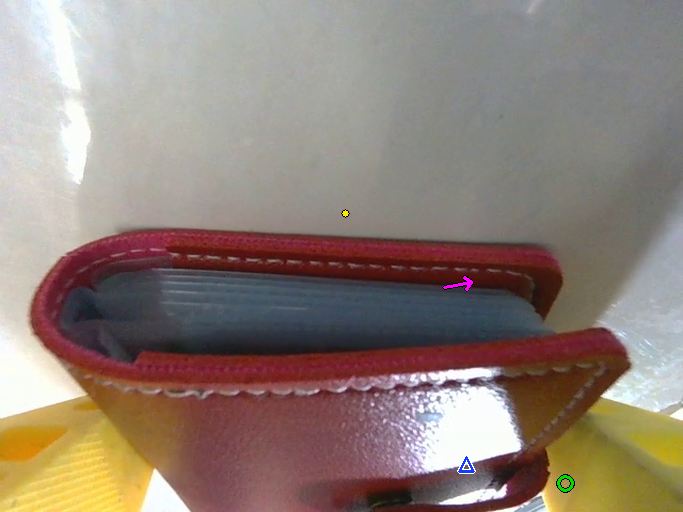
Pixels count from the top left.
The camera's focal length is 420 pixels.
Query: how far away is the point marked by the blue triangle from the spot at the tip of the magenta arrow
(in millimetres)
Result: 31 mm
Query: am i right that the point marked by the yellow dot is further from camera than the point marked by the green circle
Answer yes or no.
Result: No
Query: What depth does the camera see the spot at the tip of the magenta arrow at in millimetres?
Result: 61 mm
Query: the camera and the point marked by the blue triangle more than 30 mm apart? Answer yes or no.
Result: Yes
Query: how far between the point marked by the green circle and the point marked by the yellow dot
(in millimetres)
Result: 67 mm
